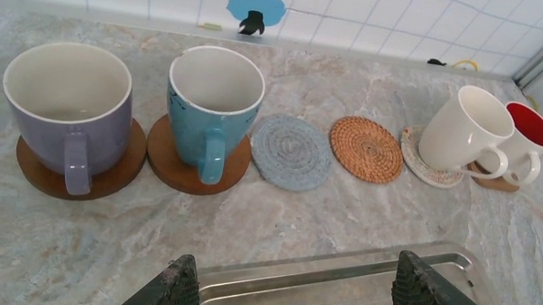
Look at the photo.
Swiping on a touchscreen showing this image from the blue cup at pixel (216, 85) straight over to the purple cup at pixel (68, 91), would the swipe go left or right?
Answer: Left
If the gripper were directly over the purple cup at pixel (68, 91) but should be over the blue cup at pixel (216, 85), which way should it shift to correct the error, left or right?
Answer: Right
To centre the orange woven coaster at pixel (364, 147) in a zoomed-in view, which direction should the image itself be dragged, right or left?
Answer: Left
